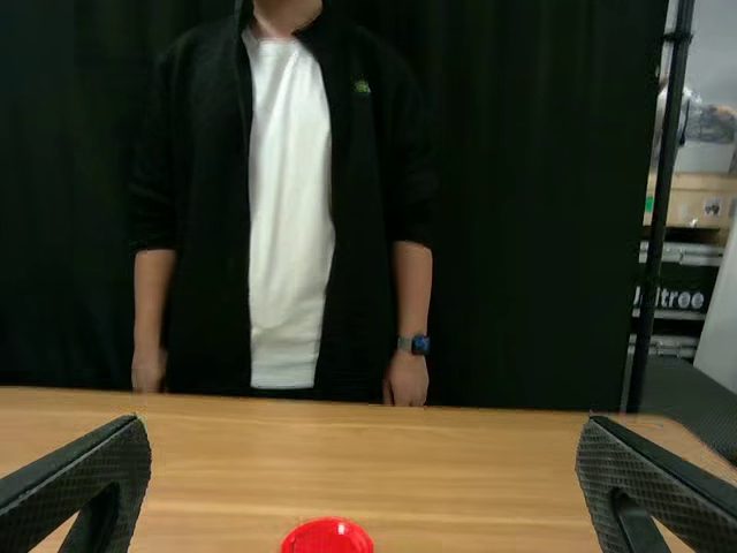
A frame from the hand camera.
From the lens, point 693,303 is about 2175 millimetres away.
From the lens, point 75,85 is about 741 millimetres away.
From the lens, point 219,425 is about 624 millimetres away.
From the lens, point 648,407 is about 1569 millimetres away.
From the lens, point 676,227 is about 2266 millimetres away.
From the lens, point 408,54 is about 743 millimetres away.
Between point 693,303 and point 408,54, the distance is 2174 millimetres.
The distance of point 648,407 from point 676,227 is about 1166 millimetres.
